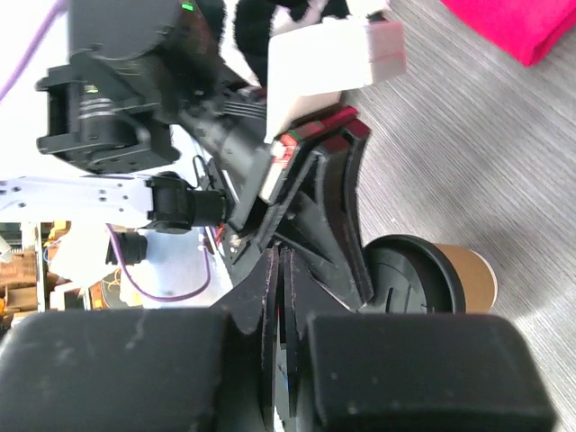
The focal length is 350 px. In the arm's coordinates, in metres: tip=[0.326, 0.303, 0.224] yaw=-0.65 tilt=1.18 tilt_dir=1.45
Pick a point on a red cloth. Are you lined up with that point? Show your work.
Red cloth: at (525, 27)
Going straight down, the gripper lands at: (424, 250)
Offset right in the image ≈ 0.040 m
Offset up in the image ≈ 0.154 m
Image right, in the arm's axes = (cos(yaw), sin(yaw)) = (cos(-0.65), sin(-0.65)) = (0.796, -0.605)
Image up, in the arm's axes = (-sin(yaw), cos(yaw)) = (0.605, 0.796)
Move = offset right * image right + offset up * image up = 0.040 * (0.796, -0.605) + 0.154 * (0.605, 0.796) = (0.125, 0.098) m
Target = tip + move = (0.326, 0.303) + (0.125, 0.098) = (0.451, 0.401) m
Distance to move = sqrt(0.125^2 + 0.098^2) = 0.159 m
Lined up (within 0.02 m)? 0.159 >= 0.02, so no
